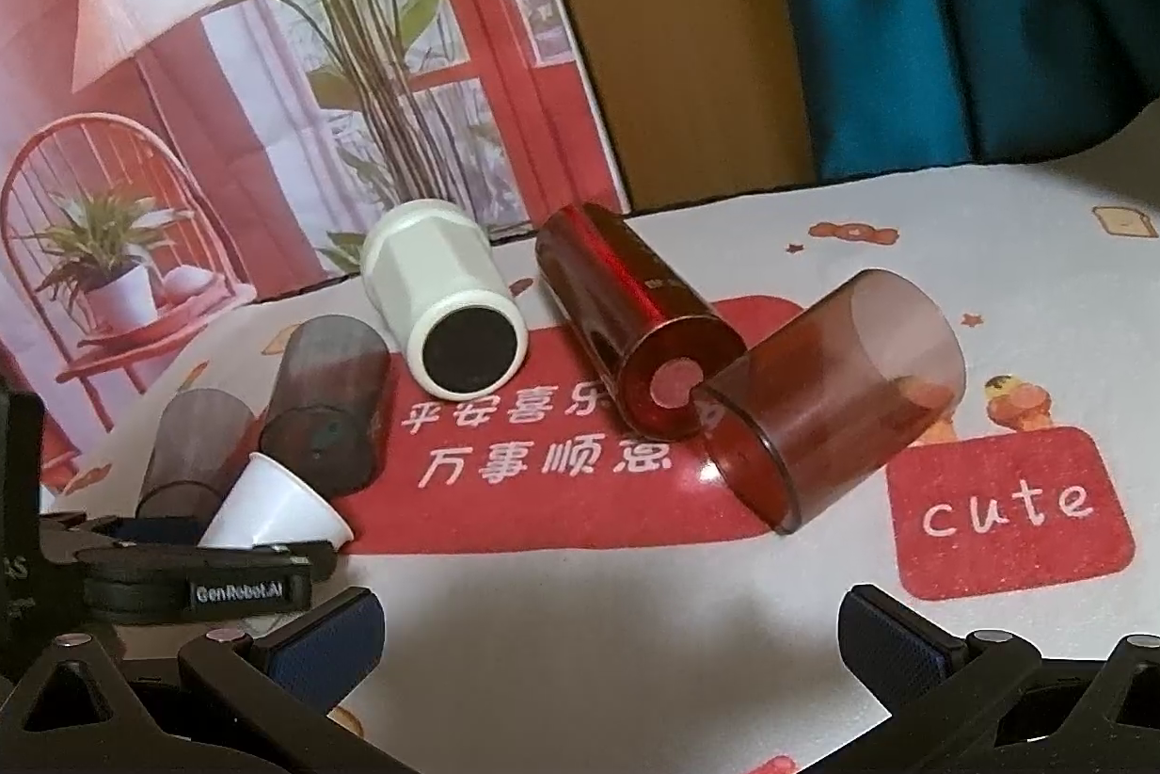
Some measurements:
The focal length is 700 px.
If the translucent brown tumbler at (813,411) tows the white cup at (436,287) behind it, which way is the pair heading in the image, right or left?
right
Which wording, farther from or closer to, turns 'the translucent brown tumbler is ___ the lens than the white cup' into an incorrect statement?
farther from
After a horizontal flip of the image, would the white cup sit on the right side of the translucent brown tumbler?
yes
When rendering a z-buffer whose values increase with distance from the camera, which has the larger value, the white cup or the translucent brown tumbler?
the white cup
